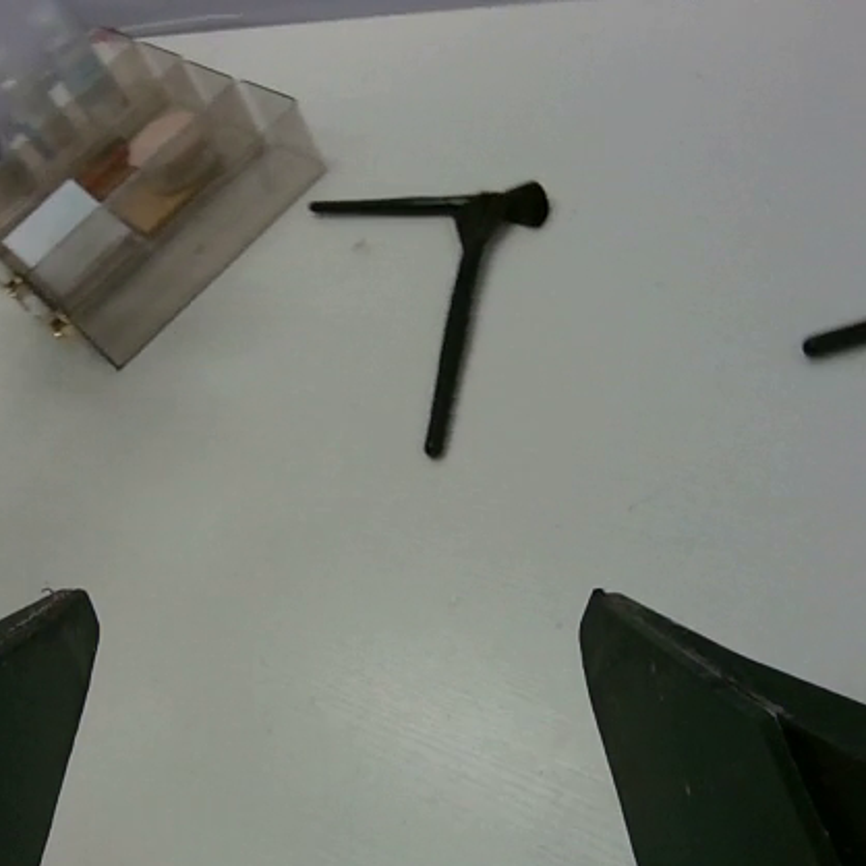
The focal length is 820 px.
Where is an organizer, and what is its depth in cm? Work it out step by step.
Location: (154, 166)
Edge pixels: (9, 292), (226, 75)
Apparent span = √((226 − 9)² + (292 − 75)²) = 307 px
True span ≈ 23.9 cm
Distance from the camera = focal length × true span / apparent span = 820 × 23.9 / 307 = 63.8 cm
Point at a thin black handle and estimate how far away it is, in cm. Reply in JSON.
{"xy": [467, 280], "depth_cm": 49.3}
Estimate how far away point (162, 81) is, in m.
0.724
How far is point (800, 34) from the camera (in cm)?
50.5
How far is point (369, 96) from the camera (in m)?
0.644
